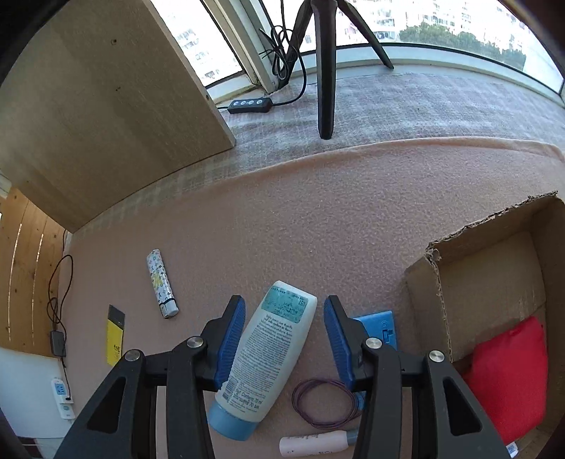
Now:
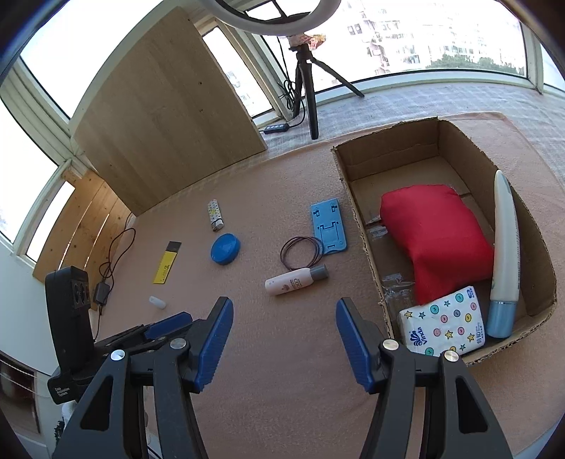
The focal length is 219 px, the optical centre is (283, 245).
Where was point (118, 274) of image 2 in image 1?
[67, 321]
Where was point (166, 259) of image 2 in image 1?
[112, 334]
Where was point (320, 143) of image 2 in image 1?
[342, 153]
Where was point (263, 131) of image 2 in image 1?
[227, 109]
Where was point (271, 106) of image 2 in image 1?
[240, 67]
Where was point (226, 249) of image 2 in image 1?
hidden
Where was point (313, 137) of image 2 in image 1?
[324, 134]
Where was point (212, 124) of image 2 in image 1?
[138, 111]
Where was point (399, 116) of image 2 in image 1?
[461, 124]
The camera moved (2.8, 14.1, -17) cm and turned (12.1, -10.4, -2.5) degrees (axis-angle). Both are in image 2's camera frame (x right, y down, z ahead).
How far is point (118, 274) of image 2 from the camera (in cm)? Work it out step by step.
Same point in image 1: (67, 321)
Lens distortion: too large to triangulate
Depth by eye ≈ 51.5 cm
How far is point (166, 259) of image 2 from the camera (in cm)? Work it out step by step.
Same point in image 1: (112, 334)
Lens distortion: too large to triangulate
Depth by eye ≈ 41.1 cm
